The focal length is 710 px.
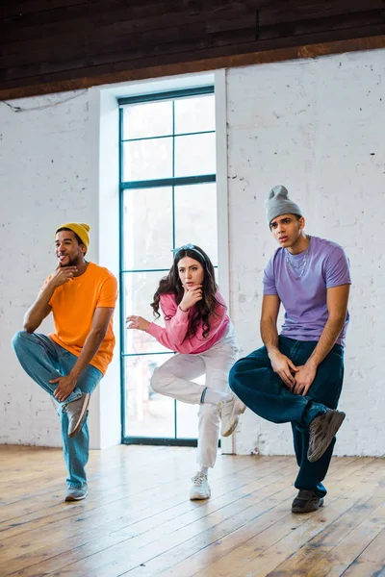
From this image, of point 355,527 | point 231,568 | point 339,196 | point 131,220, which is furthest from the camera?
point 131,220

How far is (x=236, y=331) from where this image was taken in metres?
4.89

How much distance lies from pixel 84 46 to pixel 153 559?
419cm

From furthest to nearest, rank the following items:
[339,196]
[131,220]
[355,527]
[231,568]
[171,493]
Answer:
[131,220] > [339,196] > [171,493] > [355,527] > [231,568]

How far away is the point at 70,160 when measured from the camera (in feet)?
17.9

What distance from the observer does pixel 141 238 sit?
5.53 m

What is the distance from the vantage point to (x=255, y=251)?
4914 millimetres

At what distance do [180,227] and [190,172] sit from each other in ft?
1.40

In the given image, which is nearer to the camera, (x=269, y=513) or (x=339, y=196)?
(x=269, y=513)

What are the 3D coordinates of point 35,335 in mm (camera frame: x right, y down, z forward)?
(-821, 243, 3689)

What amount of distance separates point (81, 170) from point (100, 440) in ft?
6.69

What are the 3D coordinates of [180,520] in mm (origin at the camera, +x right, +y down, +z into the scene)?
(-51, 986, 3000)

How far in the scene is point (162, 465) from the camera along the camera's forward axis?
439 centimetres

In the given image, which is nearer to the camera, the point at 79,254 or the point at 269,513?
the point at 269,513

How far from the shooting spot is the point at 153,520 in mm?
3008

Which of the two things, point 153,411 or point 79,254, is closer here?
point 79,254

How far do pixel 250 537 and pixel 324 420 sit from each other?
1.93ft

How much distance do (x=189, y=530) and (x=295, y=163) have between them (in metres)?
2.82

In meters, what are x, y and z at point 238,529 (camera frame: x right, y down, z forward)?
(0.18, 0.97, 2.84)

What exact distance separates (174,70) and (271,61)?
0.73 meters

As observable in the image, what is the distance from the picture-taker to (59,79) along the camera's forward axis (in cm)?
550

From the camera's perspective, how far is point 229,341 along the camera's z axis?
3.77 metres

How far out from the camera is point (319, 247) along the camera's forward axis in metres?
3.31
